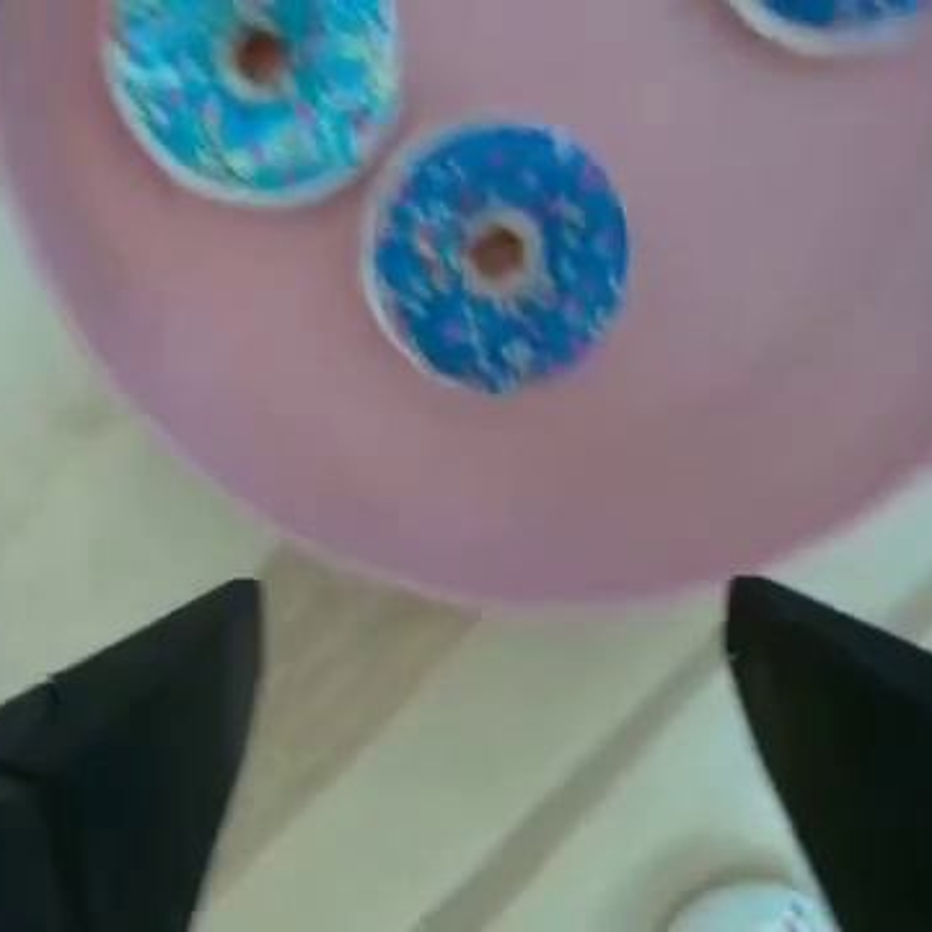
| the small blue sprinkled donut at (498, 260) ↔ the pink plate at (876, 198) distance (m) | 0.078 |
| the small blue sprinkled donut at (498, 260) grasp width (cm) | 4.7 |
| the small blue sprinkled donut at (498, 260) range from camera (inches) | 5.9 |
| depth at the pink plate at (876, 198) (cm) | 16.3 |
